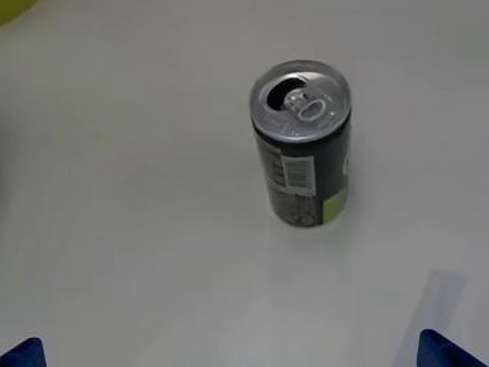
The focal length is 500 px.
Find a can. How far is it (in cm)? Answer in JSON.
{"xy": [302, 144], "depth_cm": 24.3}
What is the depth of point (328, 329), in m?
0.29
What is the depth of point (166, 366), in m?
0.30
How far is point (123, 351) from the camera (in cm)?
30.9
